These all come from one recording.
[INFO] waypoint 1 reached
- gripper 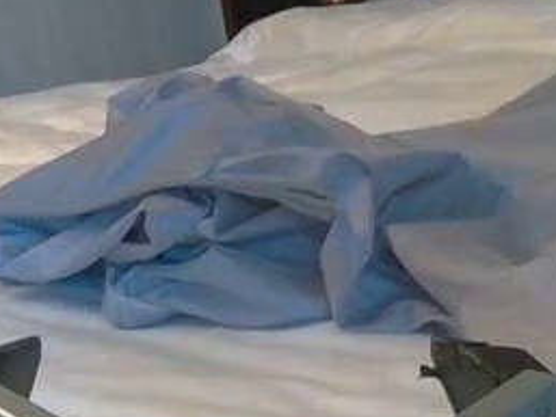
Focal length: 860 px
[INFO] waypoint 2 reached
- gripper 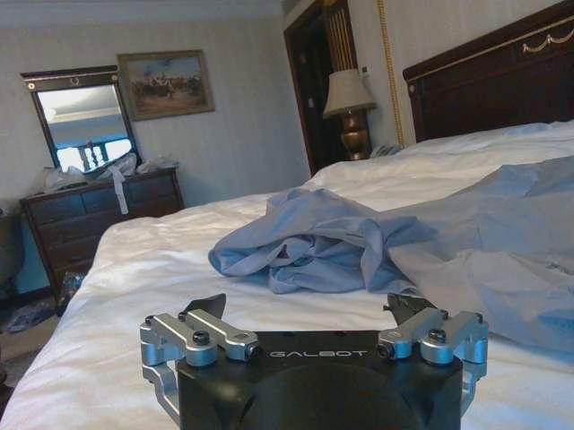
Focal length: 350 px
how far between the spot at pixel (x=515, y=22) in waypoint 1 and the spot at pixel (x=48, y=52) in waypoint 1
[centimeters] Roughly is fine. about 288 centimetres
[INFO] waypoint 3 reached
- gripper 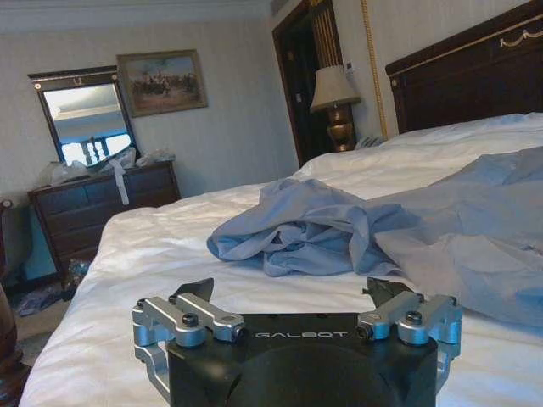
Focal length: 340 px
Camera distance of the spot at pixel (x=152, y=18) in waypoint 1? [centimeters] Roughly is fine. about 396 centimetres
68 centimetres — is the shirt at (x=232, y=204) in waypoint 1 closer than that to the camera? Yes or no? yes
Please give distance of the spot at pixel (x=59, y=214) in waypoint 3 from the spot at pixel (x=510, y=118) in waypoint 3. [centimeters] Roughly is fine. about 324 centimetres
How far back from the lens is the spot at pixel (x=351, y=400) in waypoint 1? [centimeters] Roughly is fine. about 36 centimetres
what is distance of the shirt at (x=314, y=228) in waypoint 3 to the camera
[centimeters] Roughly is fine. about 45 centimetres
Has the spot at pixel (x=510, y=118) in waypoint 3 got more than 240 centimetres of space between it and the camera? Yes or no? no
